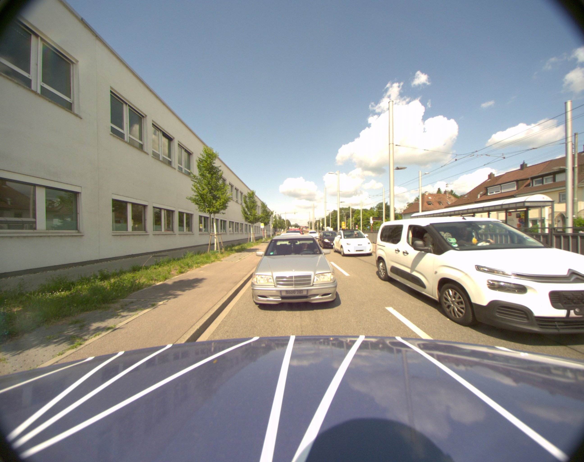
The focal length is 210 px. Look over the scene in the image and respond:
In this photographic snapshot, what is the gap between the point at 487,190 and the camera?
34.2m

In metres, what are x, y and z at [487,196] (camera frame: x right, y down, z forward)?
(32.05, -6.01, 33.82)

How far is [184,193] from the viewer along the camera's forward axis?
52.5 ft

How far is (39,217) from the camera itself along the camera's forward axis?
695 centimetres

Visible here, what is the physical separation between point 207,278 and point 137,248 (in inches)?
275

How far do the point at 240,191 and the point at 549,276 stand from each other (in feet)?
110

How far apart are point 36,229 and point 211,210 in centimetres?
624

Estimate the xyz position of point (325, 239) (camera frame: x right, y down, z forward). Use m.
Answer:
(2.64, 0.48, 16.94)

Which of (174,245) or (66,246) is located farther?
(174,245)

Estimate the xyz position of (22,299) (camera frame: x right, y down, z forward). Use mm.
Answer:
(-5532, 1337, 4189)

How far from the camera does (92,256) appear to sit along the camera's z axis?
863 centimetres

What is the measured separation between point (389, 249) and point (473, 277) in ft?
8.65

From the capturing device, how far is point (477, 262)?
3.15 m

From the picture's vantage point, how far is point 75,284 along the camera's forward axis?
5.52 metres

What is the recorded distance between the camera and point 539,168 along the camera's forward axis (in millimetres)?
29394

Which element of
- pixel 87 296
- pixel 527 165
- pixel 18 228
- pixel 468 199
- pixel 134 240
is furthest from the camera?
pixel 468 199

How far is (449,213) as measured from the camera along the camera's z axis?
1935cm

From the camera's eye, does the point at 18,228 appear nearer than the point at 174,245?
Yes

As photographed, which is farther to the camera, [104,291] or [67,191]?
[67,191]

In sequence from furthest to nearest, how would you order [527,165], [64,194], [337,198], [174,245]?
1. [527,165]
2. [337,198]
3. [174,245]
4. [64,194]

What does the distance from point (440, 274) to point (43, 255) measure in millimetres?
11471

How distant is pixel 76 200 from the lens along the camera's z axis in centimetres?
806

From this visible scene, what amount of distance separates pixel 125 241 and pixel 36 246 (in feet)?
11.7
